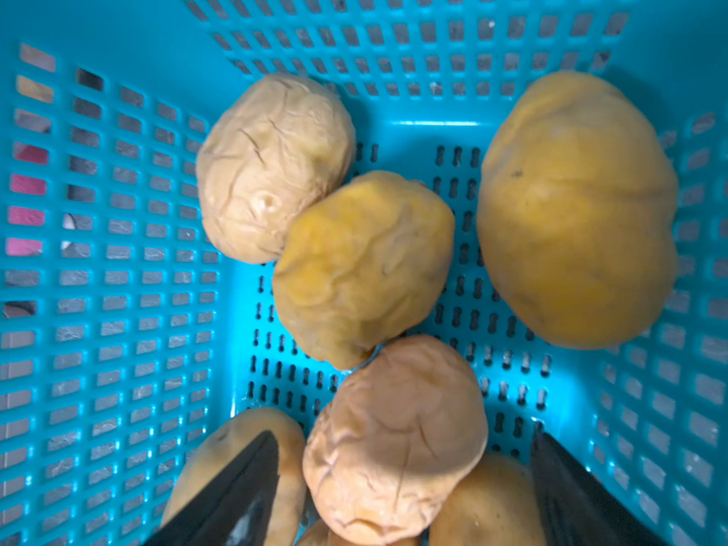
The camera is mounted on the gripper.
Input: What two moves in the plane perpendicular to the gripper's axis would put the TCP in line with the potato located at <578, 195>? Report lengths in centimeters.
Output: 4.8 centimeters to the right and 6.5 centimeters up
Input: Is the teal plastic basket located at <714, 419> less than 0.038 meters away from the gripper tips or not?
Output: no
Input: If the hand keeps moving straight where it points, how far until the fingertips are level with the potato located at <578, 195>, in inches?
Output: 1.1 inches
